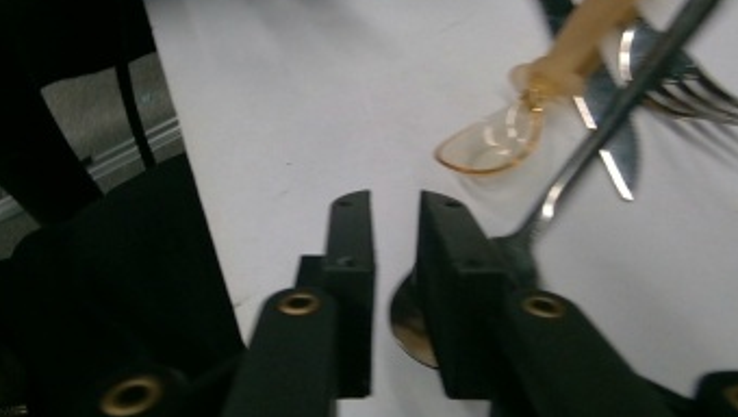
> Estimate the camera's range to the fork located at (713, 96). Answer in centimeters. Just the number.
16.1
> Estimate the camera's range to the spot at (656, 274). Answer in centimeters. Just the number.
13.6
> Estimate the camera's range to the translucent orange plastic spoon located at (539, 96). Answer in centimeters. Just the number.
16.8
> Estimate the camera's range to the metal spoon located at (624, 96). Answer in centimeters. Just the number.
16.5
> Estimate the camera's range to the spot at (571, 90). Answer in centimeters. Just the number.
16.7
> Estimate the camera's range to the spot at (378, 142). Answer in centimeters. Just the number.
18.6
